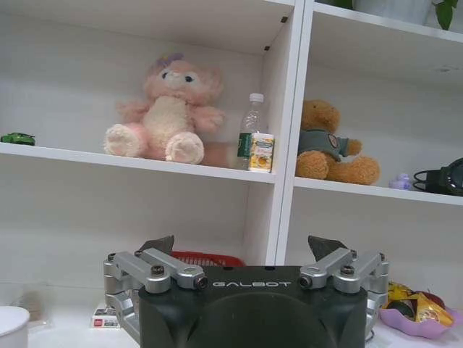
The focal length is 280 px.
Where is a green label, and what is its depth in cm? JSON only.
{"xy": [244, 137], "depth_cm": 63.2}
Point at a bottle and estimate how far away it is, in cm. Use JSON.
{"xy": [251, 123], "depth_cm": 63.7}
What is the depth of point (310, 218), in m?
0.813
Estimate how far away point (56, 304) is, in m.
0.634
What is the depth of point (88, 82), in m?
0.725
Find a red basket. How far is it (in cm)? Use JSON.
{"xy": [200, 259], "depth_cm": 75.6}
